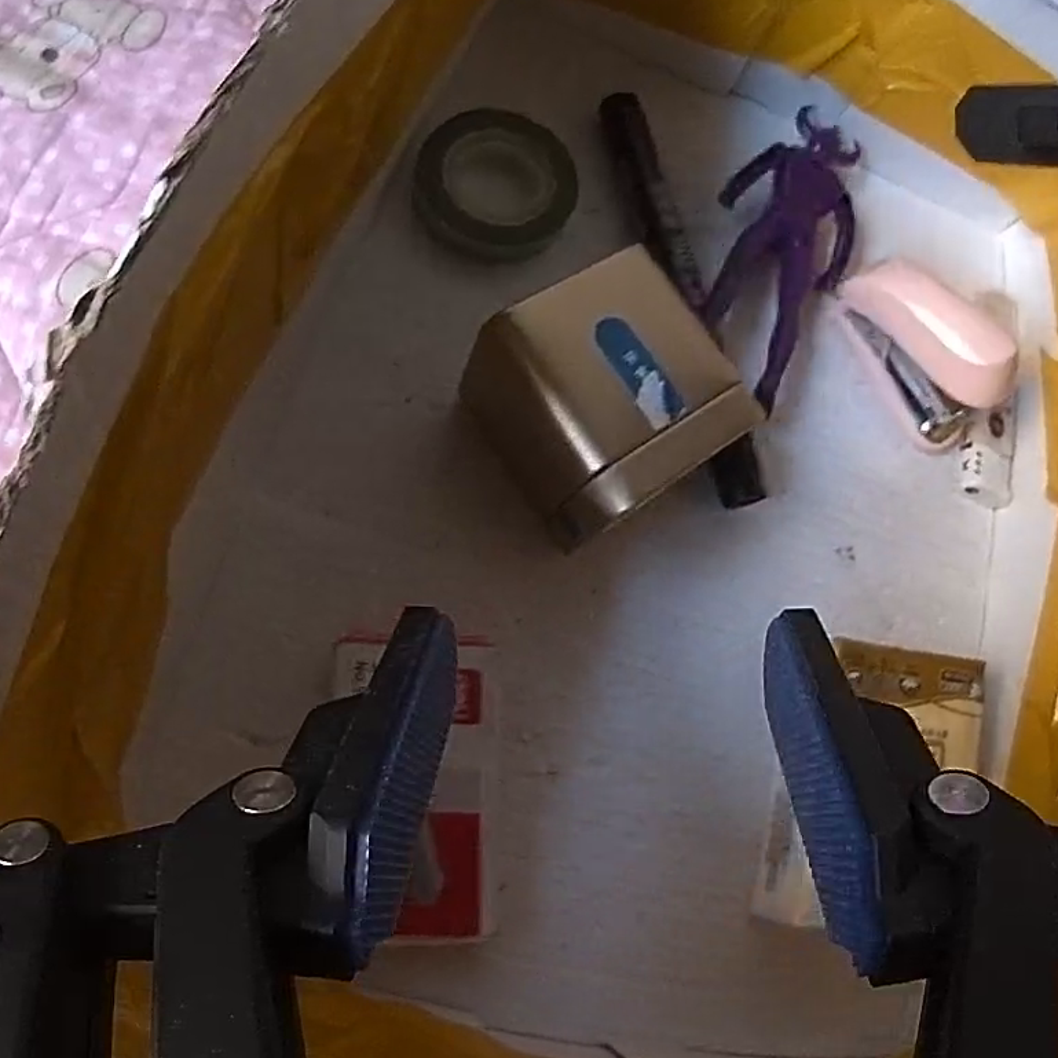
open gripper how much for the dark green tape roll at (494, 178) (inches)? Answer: About 1.9 in, judging by the image.
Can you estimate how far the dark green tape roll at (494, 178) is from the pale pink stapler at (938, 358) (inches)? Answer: approx 5.5 in
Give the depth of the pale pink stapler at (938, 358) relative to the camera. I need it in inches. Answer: It's 9.2 in away.
